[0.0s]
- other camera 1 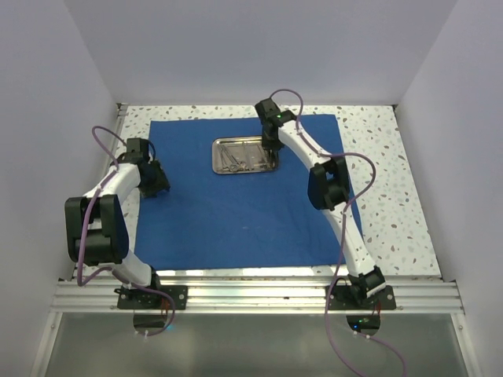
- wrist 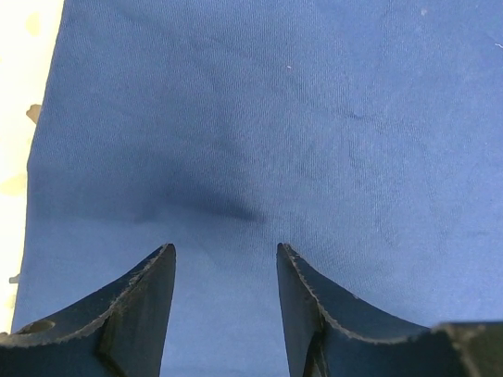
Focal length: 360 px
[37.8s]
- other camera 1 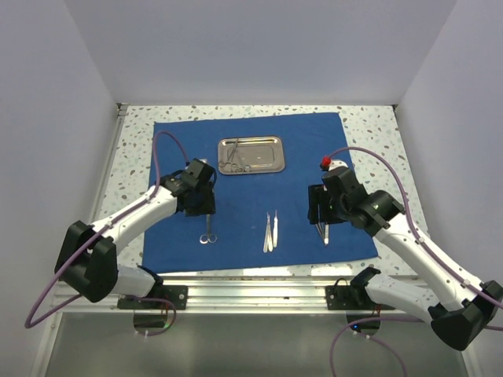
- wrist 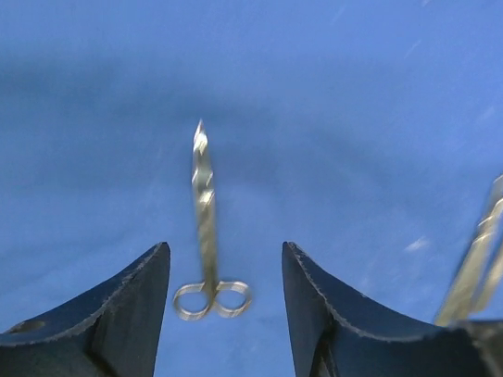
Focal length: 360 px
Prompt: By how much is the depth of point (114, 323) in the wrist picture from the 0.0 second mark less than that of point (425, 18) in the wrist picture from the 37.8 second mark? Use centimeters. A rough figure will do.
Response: 13 cm

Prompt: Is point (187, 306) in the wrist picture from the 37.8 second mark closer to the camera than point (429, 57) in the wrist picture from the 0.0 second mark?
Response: no

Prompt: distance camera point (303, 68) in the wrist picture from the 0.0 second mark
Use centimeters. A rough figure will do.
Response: 16 cm

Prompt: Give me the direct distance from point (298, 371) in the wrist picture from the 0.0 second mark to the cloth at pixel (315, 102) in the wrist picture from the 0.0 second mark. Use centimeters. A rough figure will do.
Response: 11 cm

